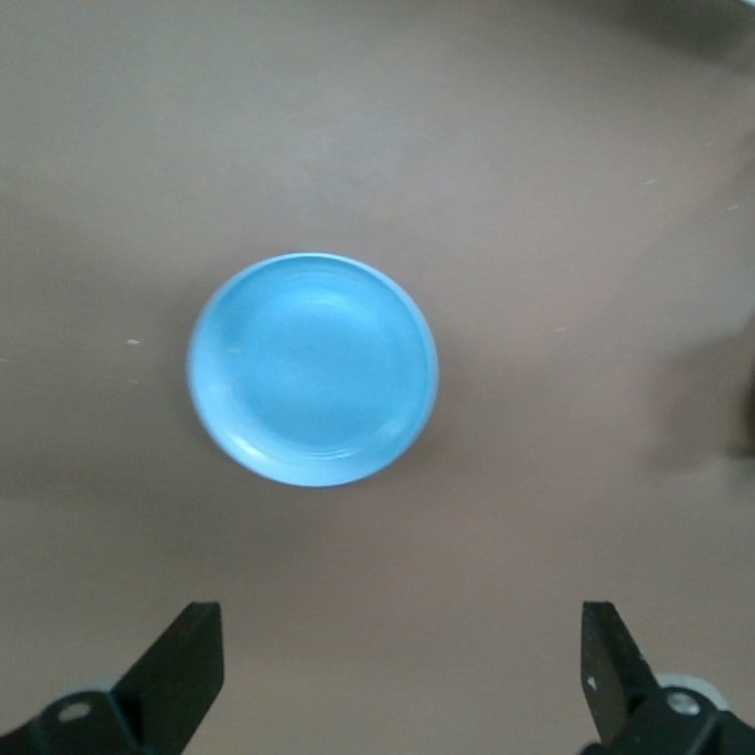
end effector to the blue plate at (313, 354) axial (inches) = 14
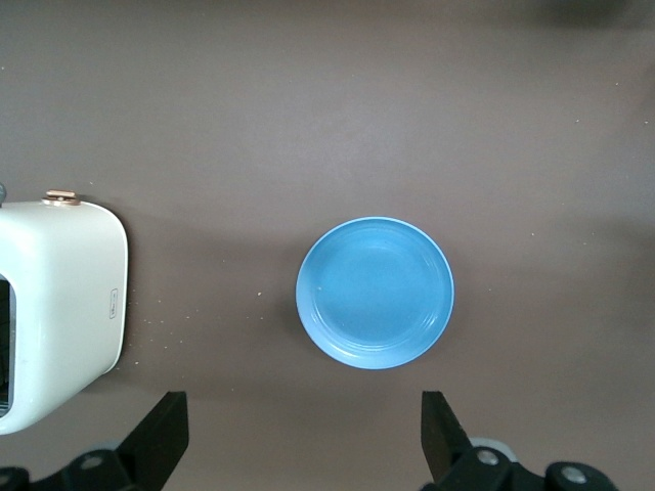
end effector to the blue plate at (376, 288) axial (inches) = 14
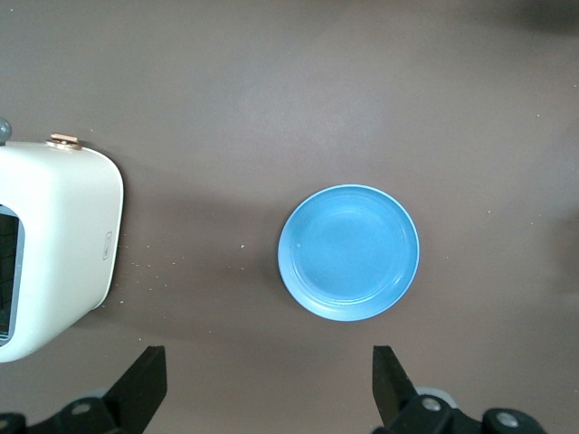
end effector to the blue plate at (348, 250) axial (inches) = 14
